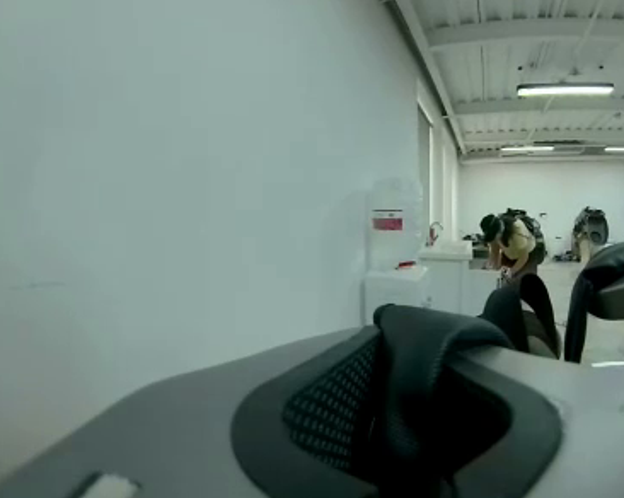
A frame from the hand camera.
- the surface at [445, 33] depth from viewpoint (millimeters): 1607
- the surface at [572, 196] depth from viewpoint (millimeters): 3505
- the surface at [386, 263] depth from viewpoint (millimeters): 1259
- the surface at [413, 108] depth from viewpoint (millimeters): 2019
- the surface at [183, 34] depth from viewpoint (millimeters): 520
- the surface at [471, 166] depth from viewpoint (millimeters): 4675
